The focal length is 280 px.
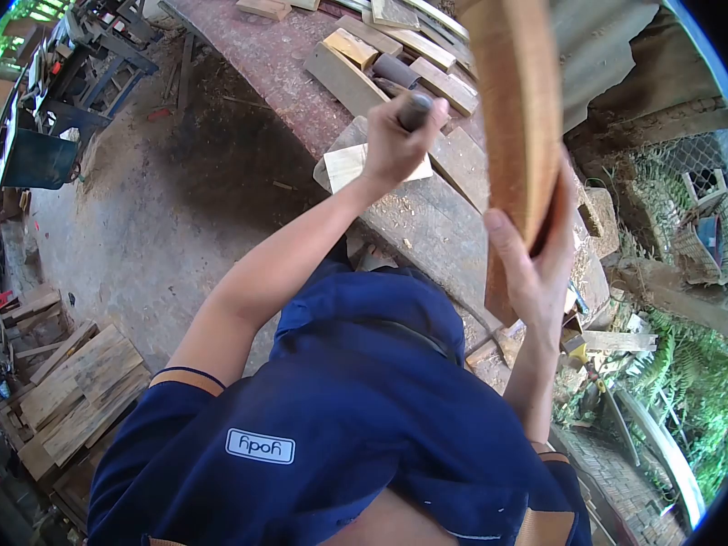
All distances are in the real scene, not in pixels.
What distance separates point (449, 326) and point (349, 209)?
21.0 cm

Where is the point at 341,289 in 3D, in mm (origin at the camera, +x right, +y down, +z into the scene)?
(-31, 22, 375)

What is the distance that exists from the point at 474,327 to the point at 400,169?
0.50 meters

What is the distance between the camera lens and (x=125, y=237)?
119.8 cm

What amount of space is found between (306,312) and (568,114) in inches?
47.87

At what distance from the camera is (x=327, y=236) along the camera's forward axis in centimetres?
29.2

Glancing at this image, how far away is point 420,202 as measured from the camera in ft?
1.53

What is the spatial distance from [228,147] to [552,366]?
146.2cm

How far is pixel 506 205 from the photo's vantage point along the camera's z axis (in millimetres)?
181

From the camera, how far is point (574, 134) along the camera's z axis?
112.7cm

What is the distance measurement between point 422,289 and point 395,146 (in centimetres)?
20.7

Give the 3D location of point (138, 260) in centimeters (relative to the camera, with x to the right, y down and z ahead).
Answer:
(-127.8, -7.6, 121.4)

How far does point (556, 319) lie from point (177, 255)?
1525 millimetres

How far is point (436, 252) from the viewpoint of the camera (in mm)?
482

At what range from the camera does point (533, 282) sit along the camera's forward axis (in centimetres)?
18.5

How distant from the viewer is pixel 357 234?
4.094 feet

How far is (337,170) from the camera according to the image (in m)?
0.45

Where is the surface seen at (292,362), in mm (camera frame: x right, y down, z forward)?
(-54, 69, 202)
